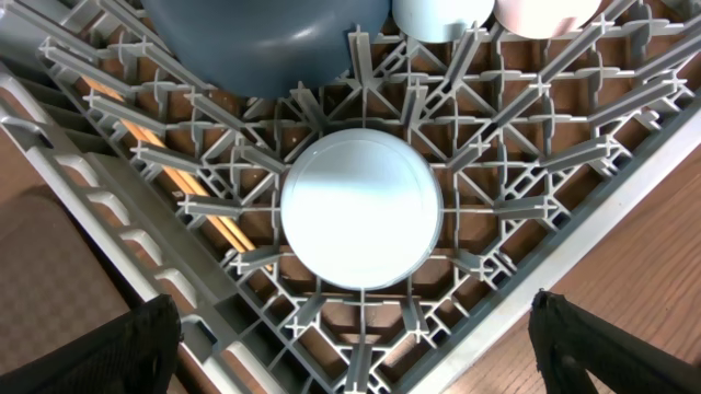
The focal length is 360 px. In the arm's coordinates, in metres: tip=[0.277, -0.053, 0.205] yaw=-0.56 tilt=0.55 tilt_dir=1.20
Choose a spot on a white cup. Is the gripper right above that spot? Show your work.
White cup: at (434, 21)
Where the gripper would land: (370, 274)
Error right in the image ≈ 0.043 m
Error up in the image ≈ 0.174 m
Image right, in the arm's axes = (cos(yaw), sin(yaw)) = (cos(-0.56), sin(-0.56)) = (0.847, -0.531)
Image up, in the arm's axes = (-sin(yaw), cos(yaw)) = (0.531, 0.847)
Move = error right · image right + error up · image up = 0.043 · (0.847, -0.531) + 0.174 · (0.531, 0.847) = (0.129, 0.125) m
Target = tip + move = (0.277, -0.053) + (0.129, 0.125) = (0.406, 0.072) m
Length of the move = √(0.129² + 0.125²) = 0.180 m
Lined up (within 0.02 m)? 0.180 ≥ 0.02, so no
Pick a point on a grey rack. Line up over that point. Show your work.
Grey rack: at (69, 138)
Where the gripper would land: (370, 274)
Error right in the image ≈ -0.246 m
Error up in the image ≈ 0.099 m
Image right, in the arm's axes = (cos(yaw), sin(yaw)) = (cos(-0.56), sin(-0.56)) = (0.847, -0.531)
Image up, in the arm's axes = (-sin(yaw), cos(yaw)) = (0.531, 0.847)
Move = error right · image right + error up · image up = -0.246 · (0.847, -0.531) + 0.099 · (0.531, 0.847) = (-0.156, 0.214) m
Target = tip + move = (0.277, -0.053) + (-0.156, 0.214) = (0.121, 0.161) m
Length of the move = √((-0.156)² + 0.214²) = 0.265 m
Lined up before moving (within 0.02 m)? 0.265 ≥ 0.02, so no
